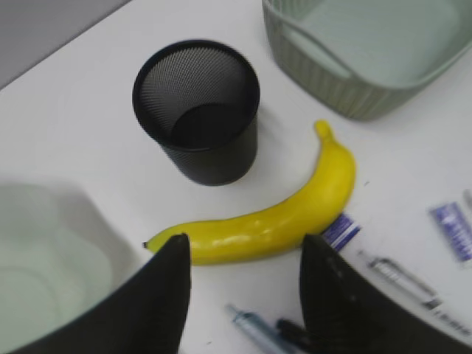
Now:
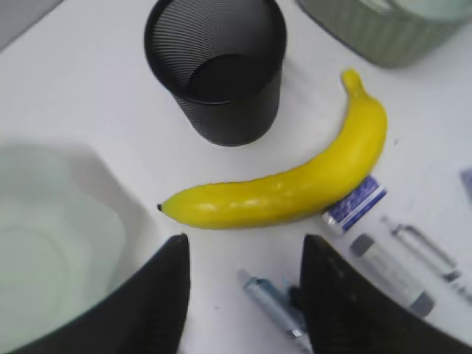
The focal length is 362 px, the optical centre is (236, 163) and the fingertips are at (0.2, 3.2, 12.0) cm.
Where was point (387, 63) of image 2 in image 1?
[356, 118]
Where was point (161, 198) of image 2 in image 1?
[146, 237]
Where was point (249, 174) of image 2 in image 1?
[229, 212]
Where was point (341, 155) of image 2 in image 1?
[314, 194]
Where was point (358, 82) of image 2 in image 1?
[329, 132]
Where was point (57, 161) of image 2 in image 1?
[47, 199]
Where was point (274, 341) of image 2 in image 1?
out of view
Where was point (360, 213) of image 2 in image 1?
[337, 247]
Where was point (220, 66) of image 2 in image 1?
[203, 113]
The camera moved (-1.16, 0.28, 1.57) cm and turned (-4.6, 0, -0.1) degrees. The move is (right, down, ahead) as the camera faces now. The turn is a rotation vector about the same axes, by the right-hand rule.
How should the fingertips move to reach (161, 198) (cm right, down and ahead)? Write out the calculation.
Match in image 1: (146, 237)
Lens distortion: small, but the shift is too small to rely on once the turn is undone
Depth by eye: about 28.9 cm
Right of the camera = (x - centre x) * depth / focal length = (161 - 236) * 28.9 / 362 = -6.0 cm
Down from the camera = (y - centre y) * depth / focal length = (198 - 163) * 28.9 / 362 = 2.8 cm
From the fingertips = (right, down, depth) - fingertips = (-6.0, 2.8, 28.9) - (0.2, 3.2, 12.0) = (-6.2, -0.4, 16.9) cm
Between the fingers? no
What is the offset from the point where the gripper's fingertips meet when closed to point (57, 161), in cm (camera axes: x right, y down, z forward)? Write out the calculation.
Match in image 1: (47, 199)
Lens distortion: small
Corrected for the turn = (47, 199) rotated by (4.6, 0, 0.1) degrees = (48, 169)
Shift in x = 48 - 57 = -9 px, too small to triangulate
Depth by eye: about 25.1 cm
Right of the camera: about -12.2 cm
Down from the camera: about -0.2 cm
From the fingertips = (right, down, depth) - fingertips = (-12.2, -0.2, 25.1) - (0.2, 3.2, 12.0) = (-12.4, -3.4, 13.1) cm
Between the fingers? no
